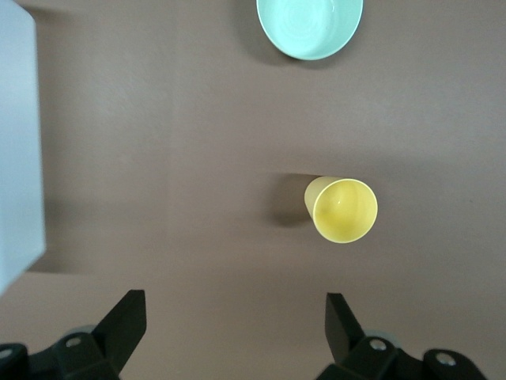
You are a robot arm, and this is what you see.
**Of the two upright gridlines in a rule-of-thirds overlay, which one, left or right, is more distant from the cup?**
left

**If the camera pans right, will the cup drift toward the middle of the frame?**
yes

